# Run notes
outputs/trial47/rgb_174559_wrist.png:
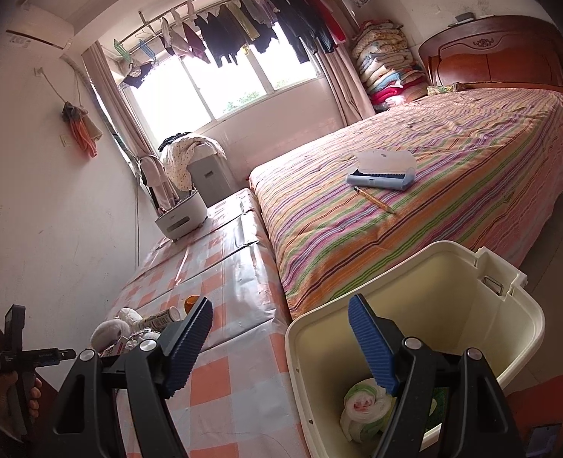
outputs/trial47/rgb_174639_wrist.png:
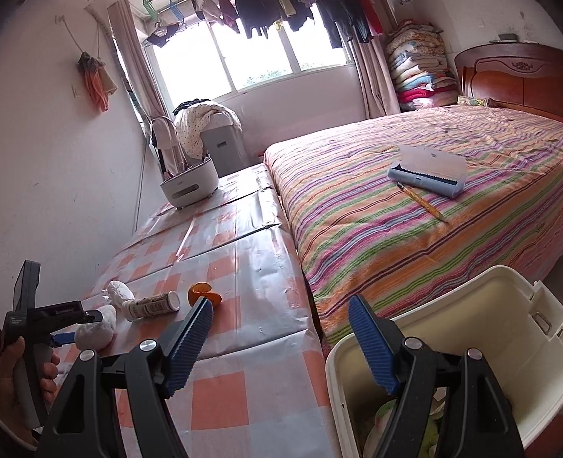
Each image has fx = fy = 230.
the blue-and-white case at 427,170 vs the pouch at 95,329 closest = pouch
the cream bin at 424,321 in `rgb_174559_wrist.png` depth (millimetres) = 243
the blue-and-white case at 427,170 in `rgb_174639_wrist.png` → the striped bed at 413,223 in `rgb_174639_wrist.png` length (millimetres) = 137
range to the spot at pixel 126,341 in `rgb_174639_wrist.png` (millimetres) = 258
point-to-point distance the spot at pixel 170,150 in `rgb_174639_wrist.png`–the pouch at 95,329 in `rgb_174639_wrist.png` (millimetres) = 1666
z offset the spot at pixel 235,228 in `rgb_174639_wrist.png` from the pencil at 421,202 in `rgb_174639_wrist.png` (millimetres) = 166
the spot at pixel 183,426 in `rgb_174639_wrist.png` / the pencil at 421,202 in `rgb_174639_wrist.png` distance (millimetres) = 411
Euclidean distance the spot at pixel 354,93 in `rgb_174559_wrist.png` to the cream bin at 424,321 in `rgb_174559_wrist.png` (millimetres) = 2816
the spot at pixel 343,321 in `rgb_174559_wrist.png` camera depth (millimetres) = 228
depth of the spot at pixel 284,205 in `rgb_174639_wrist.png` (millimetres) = 618
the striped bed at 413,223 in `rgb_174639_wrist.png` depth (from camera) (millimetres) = 284
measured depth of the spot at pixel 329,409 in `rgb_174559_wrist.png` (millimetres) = 178
